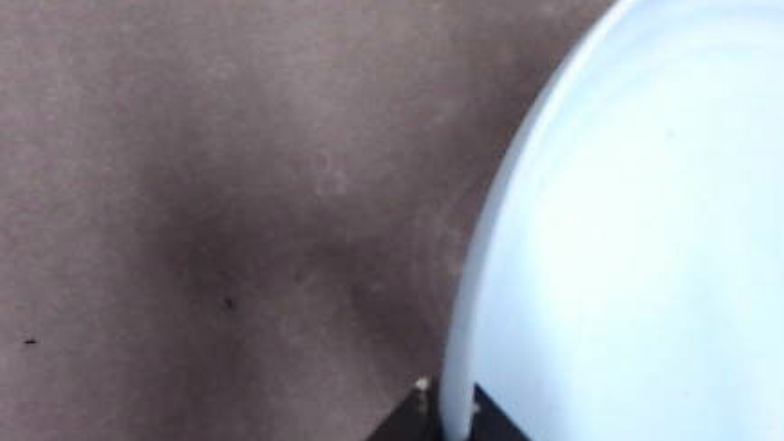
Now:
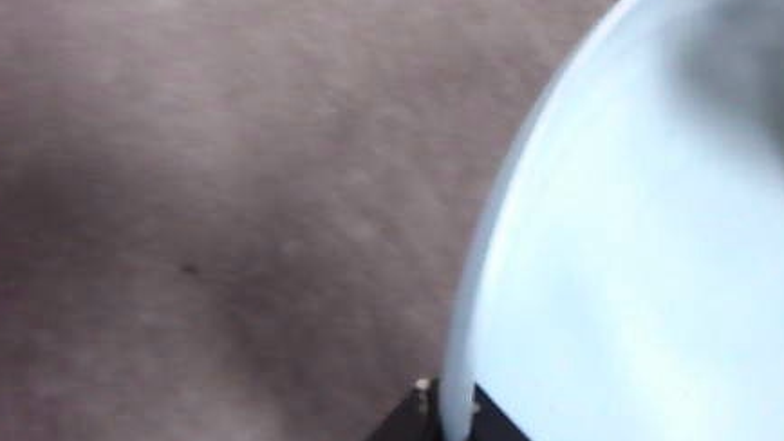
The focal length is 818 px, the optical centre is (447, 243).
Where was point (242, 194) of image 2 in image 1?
hidden
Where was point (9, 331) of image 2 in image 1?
[434, 227]
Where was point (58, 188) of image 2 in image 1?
[472, 136]
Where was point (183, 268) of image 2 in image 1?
hidden
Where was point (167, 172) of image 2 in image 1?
hidden
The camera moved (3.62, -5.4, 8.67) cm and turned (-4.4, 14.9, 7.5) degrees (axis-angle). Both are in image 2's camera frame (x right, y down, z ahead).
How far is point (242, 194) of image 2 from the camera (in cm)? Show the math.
Same point in image 1: hidden, so can't triangulate
Depth by eye ≈ 29.6 cm
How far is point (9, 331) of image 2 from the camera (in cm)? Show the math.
Same point in image 1: (434, 227)
Lens distortion: small
Corrected for the turn = (434, 227) rotated by (4.4, -14.9, -7.5) degrees = (209, 178)
Shift in x = 209 − 9 = 200 px
Pixels from centre = 209 − 447 = -238 px
Depth = (focal length × move right − pixels from centre × move ahead) ÷ shift = (818 × 3.62 − (-238) × 8.67) ÷ 200 = (2961.16 − (-2063.46)) ÷ 200 = 5024.62 ÷ 200 = 25.1 cm
